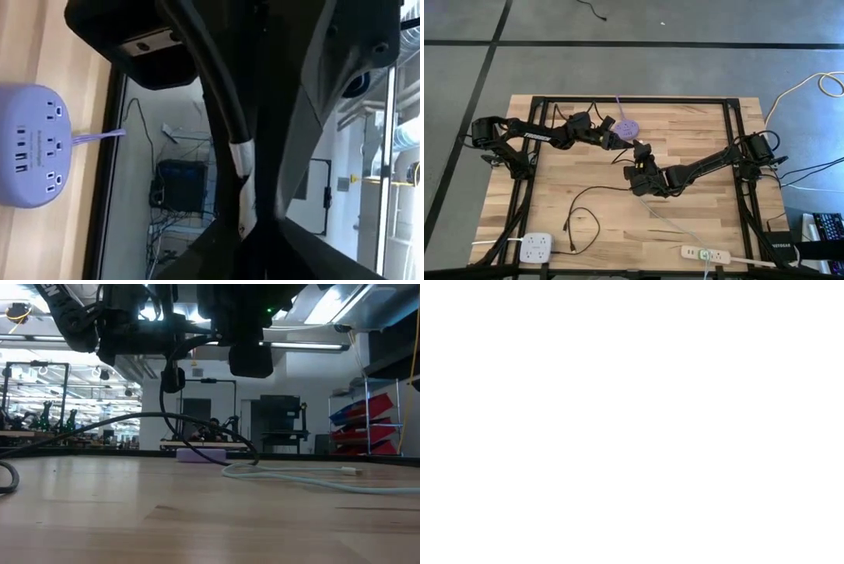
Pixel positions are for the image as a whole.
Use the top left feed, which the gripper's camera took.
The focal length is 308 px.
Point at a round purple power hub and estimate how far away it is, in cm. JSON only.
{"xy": [21, 142], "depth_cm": 24.6}
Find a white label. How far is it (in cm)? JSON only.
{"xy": [245, 202], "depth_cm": 9.1}
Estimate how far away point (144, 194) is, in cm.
274.3
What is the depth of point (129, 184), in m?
2.411
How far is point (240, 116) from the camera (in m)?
0.086
